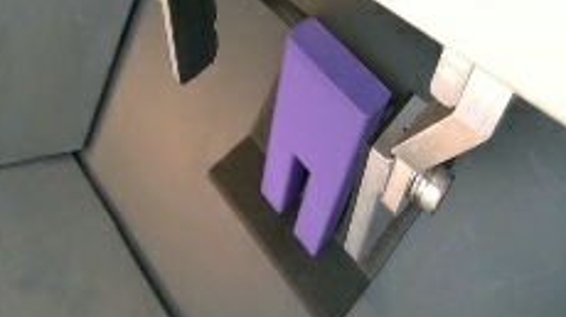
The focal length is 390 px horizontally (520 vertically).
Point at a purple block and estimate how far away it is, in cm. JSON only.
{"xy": [328, 104], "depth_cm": 18.6}
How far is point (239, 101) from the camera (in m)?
0.302
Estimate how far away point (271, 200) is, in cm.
26.5
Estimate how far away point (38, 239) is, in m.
0.376
